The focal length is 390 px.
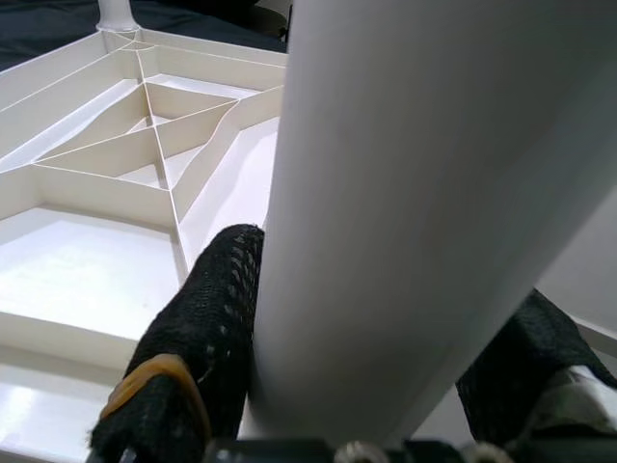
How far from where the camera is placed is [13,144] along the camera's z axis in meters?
0.28

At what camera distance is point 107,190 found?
235 mm

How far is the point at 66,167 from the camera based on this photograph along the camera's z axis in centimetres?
24.4

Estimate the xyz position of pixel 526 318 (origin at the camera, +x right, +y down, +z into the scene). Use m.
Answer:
(0.037, 0.015, 0.065)

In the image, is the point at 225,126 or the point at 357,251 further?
the point at 225,126

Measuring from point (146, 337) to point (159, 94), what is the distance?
12.93 inches

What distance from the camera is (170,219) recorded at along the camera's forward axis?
0.789ft

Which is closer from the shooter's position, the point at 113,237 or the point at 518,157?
the point at 518,157

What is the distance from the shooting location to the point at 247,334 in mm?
66

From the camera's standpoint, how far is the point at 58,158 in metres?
0.24

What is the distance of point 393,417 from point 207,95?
1.076 feet

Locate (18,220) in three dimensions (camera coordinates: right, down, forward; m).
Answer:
(-0.175, -0.005, 0.232)

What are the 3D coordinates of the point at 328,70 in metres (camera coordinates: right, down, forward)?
(0.003, -0.020, 0.049)

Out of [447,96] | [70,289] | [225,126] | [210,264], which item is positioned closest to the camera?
[447,96]

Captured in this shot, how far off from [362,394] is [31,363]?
15.9 centimetres

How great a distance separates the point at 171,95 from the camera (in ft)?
1.12

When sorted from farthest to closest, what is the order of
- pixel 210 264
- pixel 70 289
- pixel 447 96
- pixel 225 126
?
1. pixel 225 126
2. pixel 70 289
3. pixel 210 264
4. pixel 447 96

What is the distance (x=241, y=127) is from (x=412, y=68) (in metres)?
0.30

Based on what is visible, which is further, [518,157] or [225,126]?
[225,126]

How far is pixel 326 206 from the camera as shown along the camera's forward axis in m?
0.06

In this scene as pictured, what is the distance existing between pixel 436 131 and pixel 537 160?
0.043ft

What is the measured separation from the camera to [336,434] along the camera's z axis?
67 mm
